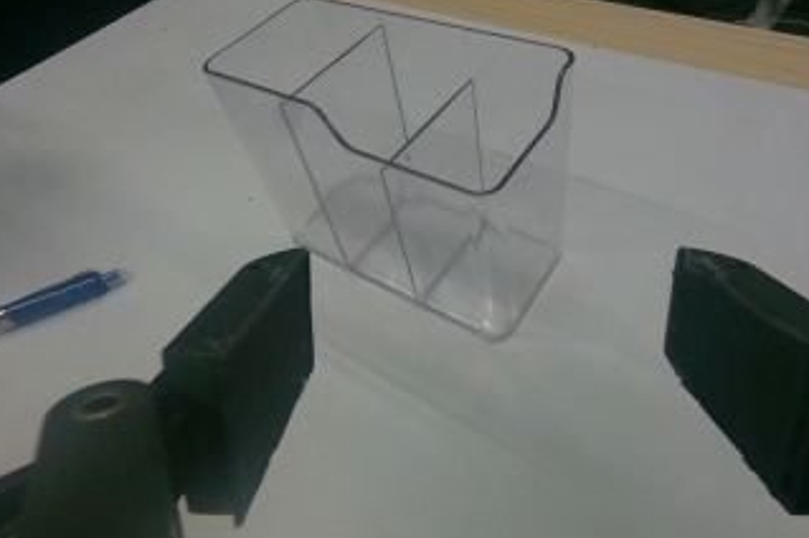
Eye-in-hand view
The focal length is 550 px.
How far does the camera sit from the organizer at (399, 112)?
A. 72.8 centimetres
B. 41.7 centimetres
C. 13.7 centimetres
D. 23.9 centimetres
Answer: D.
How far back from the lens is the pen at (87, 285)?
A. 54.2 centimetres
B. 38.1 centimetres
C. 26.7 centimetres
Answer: C.
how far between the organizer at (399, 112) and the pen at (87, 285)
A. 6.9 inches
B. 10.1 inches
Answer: A.
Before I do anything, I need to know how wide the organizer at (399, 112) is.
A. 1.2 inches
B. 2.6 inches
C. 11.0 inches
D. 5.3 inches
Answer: D.
